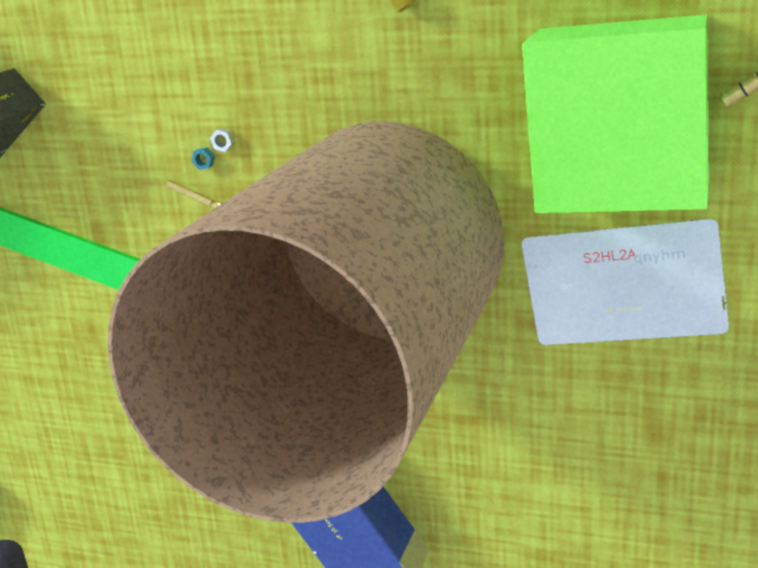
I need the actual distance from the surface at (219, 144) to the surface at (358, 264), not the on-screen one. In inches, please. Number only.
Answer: 7.3
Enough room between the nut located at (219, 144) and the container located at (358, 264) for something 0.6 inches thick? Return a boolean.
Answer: True
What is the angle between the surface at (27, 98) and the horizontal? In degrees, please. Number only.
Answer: 90
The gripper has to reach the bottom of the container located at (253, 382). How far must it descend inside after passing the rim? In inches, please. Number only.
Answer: 5.9
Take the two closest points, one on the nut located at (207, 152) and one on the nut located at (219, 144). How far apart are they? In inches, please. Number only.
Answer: 0.2
